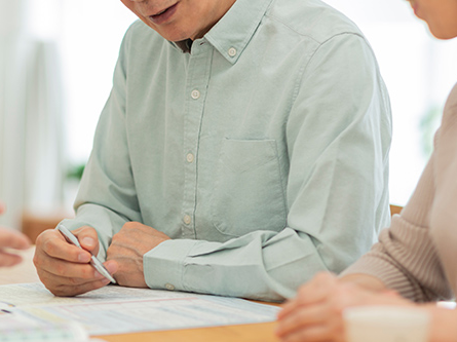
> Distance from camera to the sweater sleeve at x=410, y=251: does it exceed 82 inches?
no
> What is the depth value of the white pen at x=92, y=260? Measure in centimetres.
About 155.1 centimetres.
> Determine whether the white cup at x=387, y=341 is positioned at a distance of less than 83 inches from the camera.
yes
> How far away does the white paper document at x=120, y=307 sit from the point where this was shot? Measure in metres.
Around 1.446 metres.
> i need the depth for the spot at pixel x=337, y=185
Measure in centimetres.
Depth: 155.6 centimetres.
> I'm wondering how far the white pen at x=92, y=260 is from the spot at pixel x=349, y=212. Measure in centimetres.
approx 32.0 centimetres
